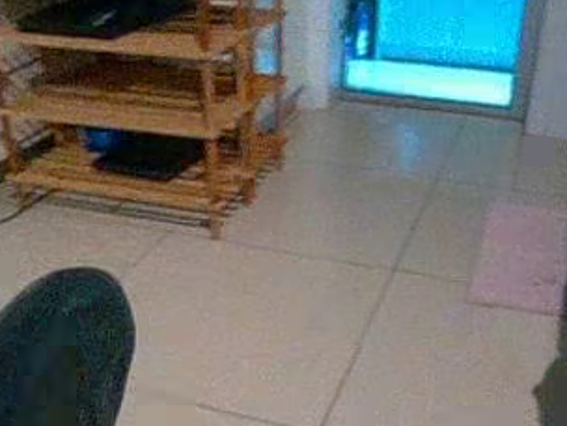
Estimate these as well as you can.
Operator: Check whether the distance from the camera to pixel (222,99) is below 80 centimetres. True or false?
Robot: False.
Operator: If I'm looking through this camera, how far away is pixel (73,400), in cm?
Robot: It's roughly 8.1 centimetres from the lens.
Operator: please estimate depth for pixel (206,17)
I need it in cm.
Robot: Maybe 148.3 centimetres.
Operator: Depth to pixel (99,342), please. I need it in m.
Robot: 0.091 metres.
